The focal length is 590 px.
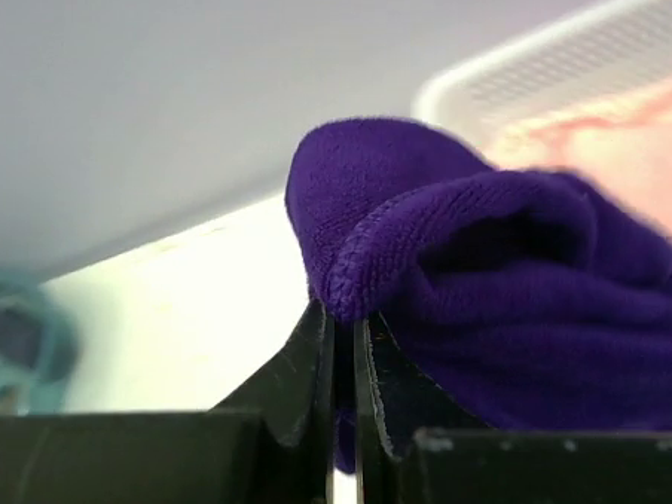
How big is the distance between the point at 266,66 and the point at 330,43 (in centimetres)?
5.8

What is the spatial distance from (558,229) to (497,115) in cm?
37.7

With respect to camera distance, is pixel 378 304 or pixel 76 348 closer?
pixel 378 304

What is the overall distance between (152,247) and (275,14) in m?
0.37

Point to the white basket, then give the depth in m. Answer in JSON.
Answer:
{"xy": [637, 43], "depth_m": 0.466}

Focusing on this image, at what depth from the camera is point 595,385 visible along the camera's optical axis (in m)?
0.16

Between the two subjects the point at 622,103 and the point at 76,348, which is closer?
the point at 622,103

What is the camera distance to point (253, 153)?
0.61 meters

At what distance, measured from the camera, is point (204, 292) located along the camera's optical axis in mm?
664

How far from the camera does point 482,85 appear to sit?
1.601 feet

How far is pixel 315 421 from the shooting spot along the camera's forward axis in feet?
0.26

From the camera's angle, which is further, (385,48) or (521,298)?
(385,48)

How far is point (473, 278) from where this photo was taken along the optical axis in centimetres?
14.5

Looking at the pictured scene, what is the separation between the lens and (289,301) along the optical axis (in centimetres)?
60.8

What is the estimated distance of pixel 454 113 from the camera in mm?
491

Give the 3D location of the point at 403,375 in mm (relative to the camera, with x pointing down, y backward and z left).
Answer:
(20, -95, -11)

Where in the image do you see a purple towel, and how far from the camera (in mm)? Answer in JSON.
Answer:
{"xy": [532, 311], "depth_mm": 151}

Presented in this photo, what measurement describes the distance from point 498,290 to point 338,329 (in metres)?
0.05

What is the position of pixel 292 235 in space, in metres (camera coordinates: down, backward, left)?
(-0.018, -0.637, 0.047)
